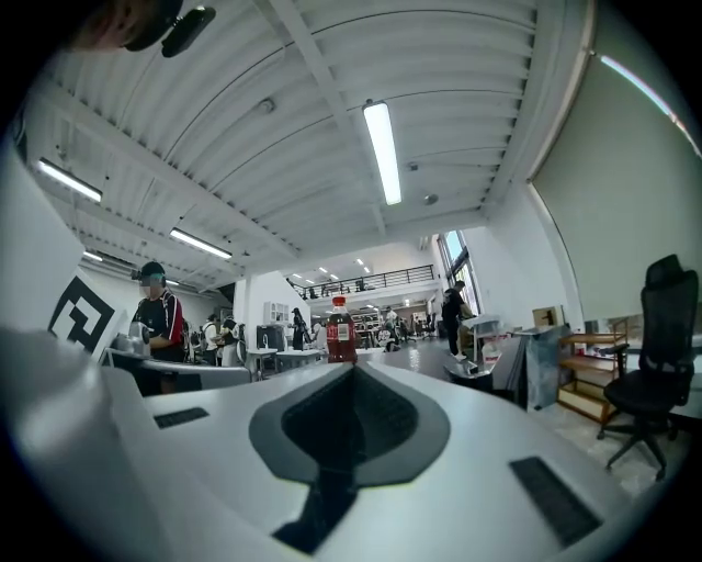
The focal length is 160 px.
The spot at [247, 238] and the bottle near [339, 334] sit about 3.14 metres from each other.
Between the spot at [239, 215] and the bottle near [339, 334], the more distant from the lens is the spot at [239, 215].
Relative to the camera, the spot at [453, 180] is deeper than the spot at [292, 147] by 0.51 metres.
